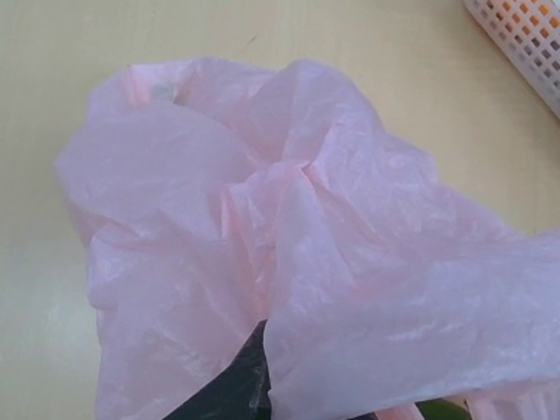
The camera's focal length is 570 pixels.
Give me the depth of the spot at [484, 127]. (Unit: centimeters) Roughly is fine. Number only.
42
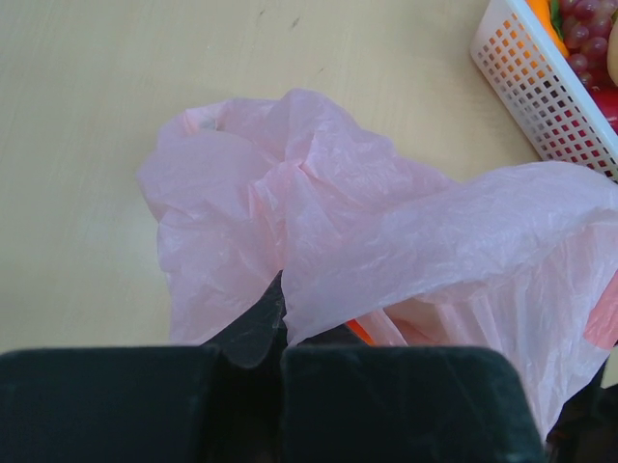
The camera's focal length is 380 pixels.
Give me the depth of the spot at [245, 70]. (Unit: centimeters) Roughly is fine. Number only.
36
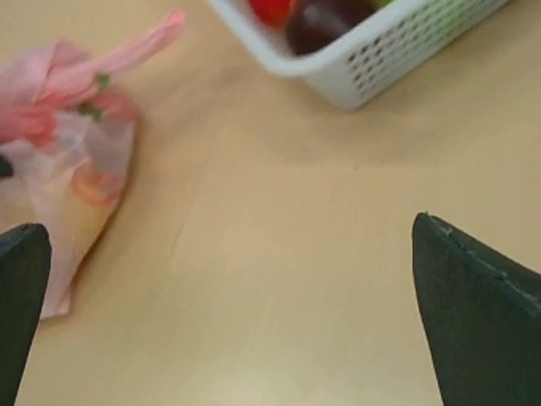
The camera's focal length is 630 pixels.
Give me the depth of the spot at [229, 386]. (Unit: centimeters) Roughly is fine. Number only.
43
